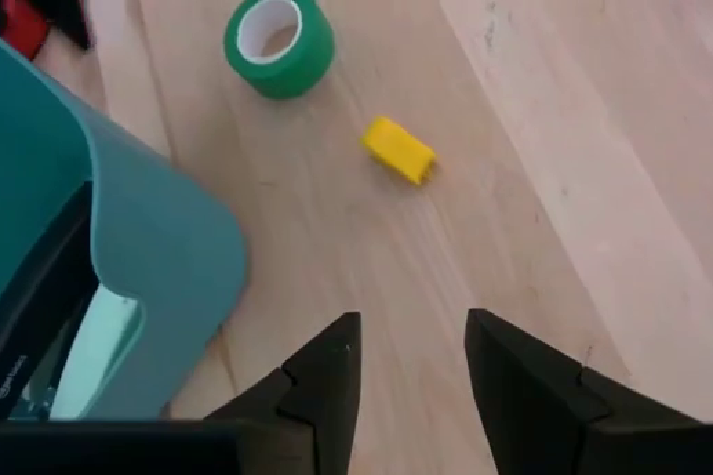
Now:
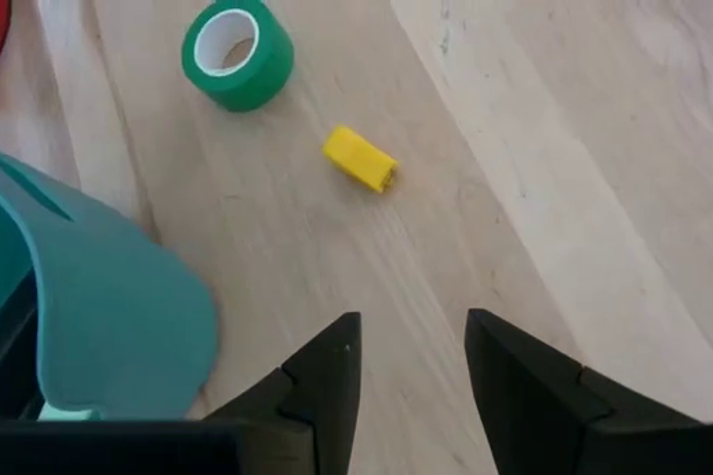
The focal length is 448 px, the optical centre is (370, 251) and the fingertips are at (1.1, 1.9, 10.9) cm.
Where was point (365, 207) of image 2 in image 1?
[401, 198]
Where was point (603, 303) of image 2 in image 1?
[643, 306]
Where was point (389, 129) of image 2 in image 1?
[430, 121]
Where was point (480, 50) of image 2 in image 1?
[526, 44]
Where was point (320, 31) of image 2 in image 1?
[362, 21]
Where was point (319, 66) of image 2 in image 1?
[360, 57]
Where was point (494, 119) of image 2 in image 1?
[538, 115]
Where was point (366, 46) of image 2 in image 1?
[408, 37]
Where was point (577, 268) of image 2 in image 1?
[617, 269]
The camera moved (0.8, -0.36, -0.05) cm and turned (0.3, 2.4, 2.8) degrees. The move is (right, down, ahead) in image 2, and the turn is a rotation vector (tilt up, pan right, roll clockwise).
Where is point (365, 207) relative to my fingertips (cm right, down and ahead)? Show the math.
Same point in image 1: (401, 198)
Lens distortion: small
Corrected for the turn = (401, 198) rotated by (-0.3, -2.4, -2.8) degrees = (380, 199)
Parallax in x = 380 - 365 = 15 px
Pixels from centre = 380 - 370 = 10 px
Depth = (focal length × move right - pixels from centre × move ahead) / parallax = (448 × 0.8 - 10 × (-0.05)) / 15 = (358.4 - (-0.5)) / 15 = 358.9 / 15 = 23.9 cm
Right of the camera = (x - centre x) × depth / focal length = (365 - 370) × 23.9 / 448 = -0.3 cm
Down from the camera = (y - centre y) × depth / focal length = (207 - 251) × 23.9 / 448 = -2.3 cm
Offset = (right, down, depth) - fingertips = (-0.3, -2.3, 23.9) - (1.1, 1.9, 10.9) = (-1.4, -4.2, 13.0) cm
Is that point where the fingertips would close? no
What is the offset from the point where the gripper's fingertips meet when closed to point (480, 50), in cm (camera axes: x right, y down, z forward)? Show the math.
Same point in image 1: (526, 44)
Lens distortion: small
Corrected for the turn = (526, 44) rotated by (-0.3, -2.4, -2.8) degrees = (495, 43)
Parallax in x = 495 - 480 = 15 px
Pixels from centre = 495 - 370 = 125 px
Depth = (focal length × move right - pixels from centre × move ahead) / parallax = (448 × 0.8 - 125 × (-0.05)) / 15 = (358.4 - (-6.25)) / 15 = 364.65 / 15 = 24.3 cm
Right of the camera = (x - centre x) × depth / focal length = (480 - 370) × 24.3 / 448 = 6.0 cm
Down from the camera = (y - centre y) × depth / focal length = (50 - 251) × 24.3 / 448 = -10.9 cm
Offset = (right, down, depth) - fingertips = (6.0, -10.9, 24.3) - (1.1, 1.9, 10.9) = (4.9, -12.8, 13.4) cm
Is that point where the fingertips would close? no
